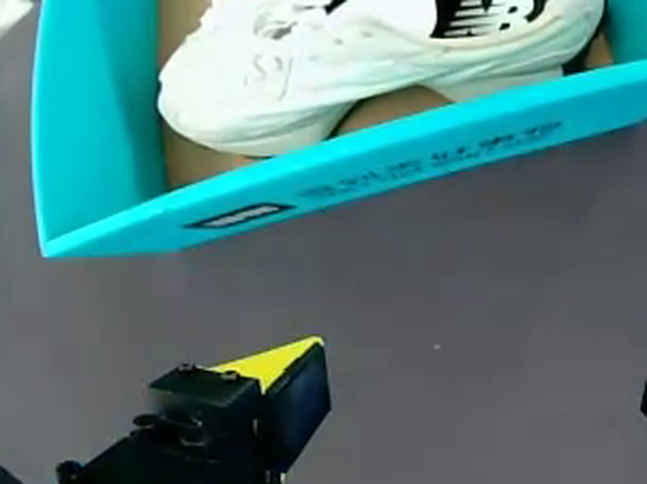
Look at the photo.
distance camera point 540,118 about 17.3 cm
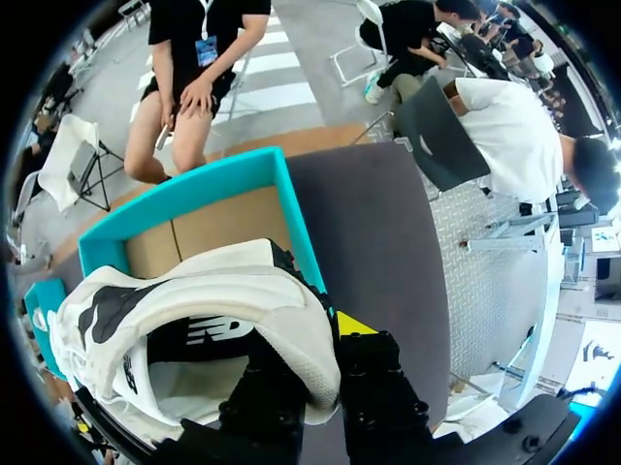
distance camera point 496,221 about 157.6 cm
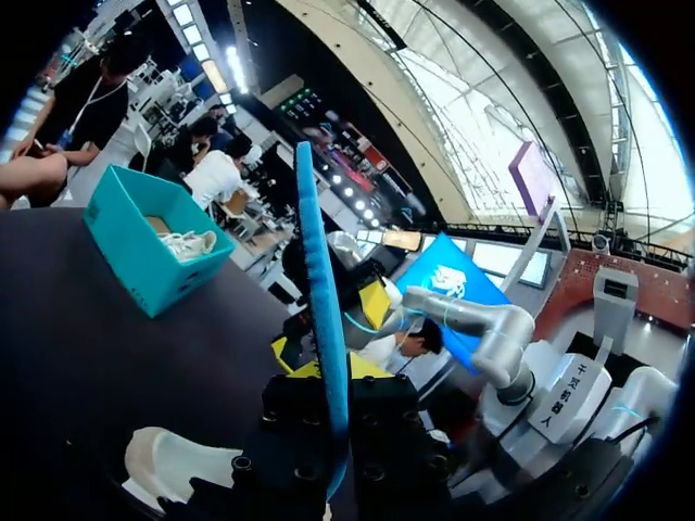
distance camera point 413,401 about 6.3 cm
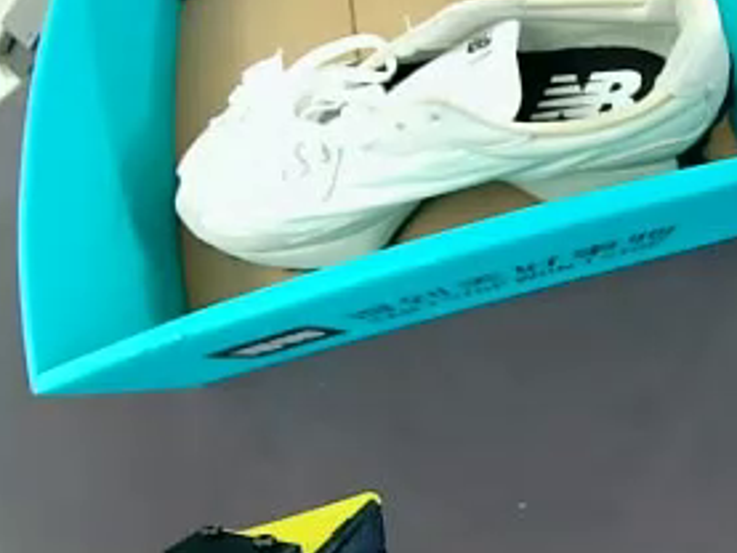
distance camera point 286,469 about 32.8 cm
